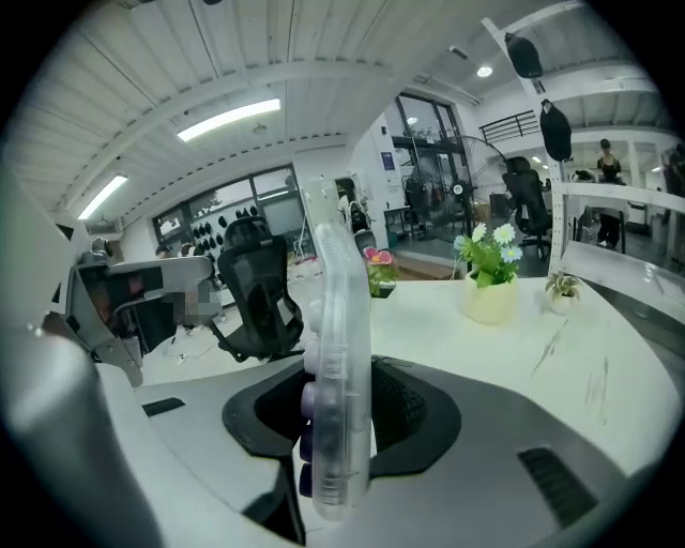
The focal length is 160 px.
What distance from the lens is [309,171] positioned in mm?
2871

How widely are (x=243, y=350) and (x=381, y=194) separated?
364.9 cm

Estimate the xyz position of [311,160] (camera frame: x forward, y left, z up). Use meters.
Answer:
(2.816, 0.654, 2.356)

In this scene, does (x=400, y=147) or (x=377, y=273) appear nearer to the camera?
(x=377, y=273)

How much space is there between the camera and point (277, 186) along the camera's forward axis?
297.4 centimetres

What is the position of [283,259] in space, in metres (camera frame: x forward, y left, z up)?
(0.988, 0.390, 0.107)

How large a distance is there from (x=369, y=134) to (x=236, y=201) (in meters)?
3.273

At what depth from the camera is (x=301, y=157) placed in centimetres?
275.6

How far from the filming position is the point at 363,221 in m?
2.310

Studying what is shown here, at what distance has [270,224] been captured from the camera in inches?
122.52

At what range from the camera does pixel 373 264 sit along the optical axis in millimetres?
310

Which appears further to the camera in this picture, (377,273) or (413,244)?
(413,244)

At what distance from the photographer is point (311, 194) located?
103.91 inches

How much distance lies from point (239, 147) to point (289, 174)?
1143mm

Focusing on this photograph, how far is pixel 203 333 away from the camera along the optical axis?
78.21 inches

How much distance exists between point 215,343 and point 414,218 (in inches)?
177.78

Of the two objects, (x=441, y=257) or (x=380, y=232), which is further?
(x=380, y=232)

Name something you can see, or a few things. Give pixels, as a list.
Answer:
- tabletop (578, 354)
- calculator (339, 322)
